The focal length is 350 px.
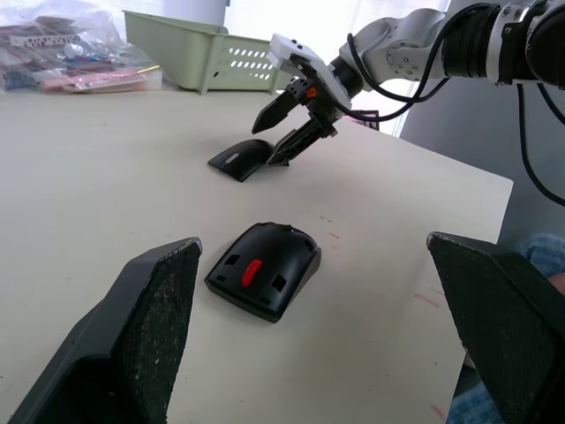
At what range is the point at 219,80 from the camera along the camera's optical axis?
2.286ft

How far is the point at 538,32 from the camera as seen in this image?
0.272 meters

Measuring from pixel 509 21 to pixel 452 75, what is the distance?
64 mm

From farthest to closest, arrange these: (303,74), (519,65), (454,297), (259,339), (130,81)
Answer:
(130,81) → (303,74) → (519,65) → (259,339) → (454,297)

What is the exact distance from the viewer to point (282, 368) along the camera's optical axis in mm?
188

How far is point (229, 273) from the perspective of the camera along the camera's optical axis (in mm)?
224

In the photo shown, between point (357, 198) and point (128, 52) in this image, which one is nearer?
point (357, 198)

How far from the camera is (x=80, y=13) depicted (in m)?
0.624

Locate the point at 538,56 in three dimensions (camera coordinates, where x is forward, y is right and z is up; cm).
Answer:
(27.7, 20.7, 13.0)

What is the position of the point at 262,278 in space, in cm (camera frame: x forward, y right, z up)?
(22.2, -1.4, -4.0)

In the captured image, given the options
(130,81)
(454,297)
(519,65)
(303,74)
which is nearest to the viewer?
(454,297)

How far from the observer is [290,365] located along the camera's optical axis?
7.54 inches

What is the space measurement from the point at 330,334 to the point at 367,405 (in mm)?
48

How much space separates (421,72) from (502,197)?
0.301 m

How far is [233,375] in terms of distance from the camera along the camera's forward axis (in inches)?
7.00

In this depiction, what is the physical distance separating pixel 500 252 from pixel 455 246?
0.042 ft

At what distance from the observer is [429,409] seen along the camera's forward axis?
0.613 feet

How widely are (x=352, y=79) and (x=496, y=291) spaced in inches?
14.73

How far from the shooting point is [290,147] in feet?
1.387

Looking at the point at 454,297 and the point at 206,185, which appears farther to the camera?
the point at 206,185

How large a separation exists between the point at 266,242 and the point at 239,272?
0.106ft

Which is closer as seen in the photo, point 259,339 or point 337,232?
point 259,339

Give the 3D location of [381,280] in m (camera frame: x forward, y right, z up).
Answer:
(0.283, 0.079, -0.052)
